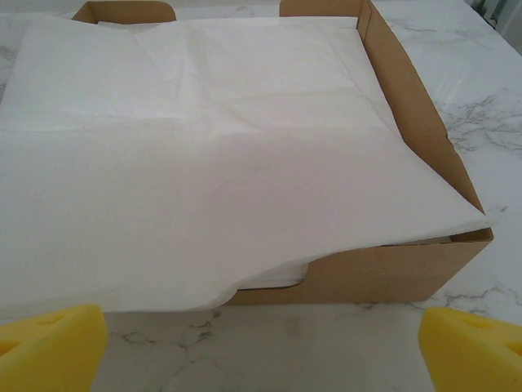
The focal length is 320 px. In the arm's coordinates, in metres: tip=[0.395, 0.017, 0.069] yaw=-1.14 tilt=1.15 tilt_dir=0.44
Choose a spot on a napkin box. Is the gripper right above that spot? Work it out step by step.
Napkin box: at (408, 270)
Where the gripper would land: (264, 367)
Offset right in the image ≈ 0.056 m
Offset up in the image ≈ 0.026 m
Image right, in the arm's axes = (cos(yaw), sin(yaw)) = (cos(-1.14), sin(-1.14)) = (0.418, -0.909)
Image up, in the arm's axes = (-sin(yaw), cos(yaw)) = (0.909, 0.418)
Move = offset right × image right + offset up × image up = 0.056 × (0.418, -0.909) + 0.026 × (0.909, 0.418) = (0.047, -0.040) m
Goal = tip + move = (0.395, 0.017) + (0.047, -0.040) = (0.442, -0.023) m
Length of the move = √(0.047² + (-0.040)²) = 0.062 m
Lined up (within 0.02 m)? 0.062 ≥ 0.02, so no
